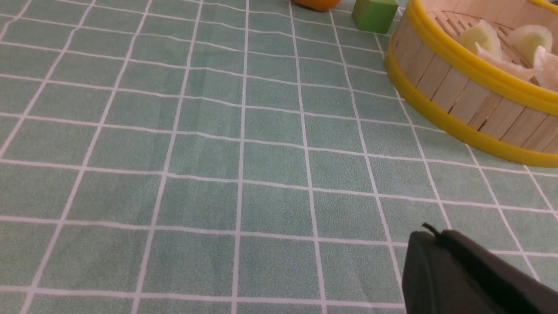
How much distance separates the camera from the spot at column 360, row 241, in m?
The depth is 0.240 m.
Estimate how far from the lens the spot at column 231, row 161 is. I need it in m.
Roughly 0.264 m from the viewpoint.
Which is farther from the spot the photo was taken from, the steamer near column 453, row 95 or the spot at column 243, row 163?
the steamer near column 453, row 95
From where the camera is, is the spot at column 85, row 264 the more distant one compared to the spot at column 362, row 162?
no
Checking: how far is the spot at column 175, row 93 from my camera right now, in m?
The camera is 0.301 m from the spot at column 175, row 93.
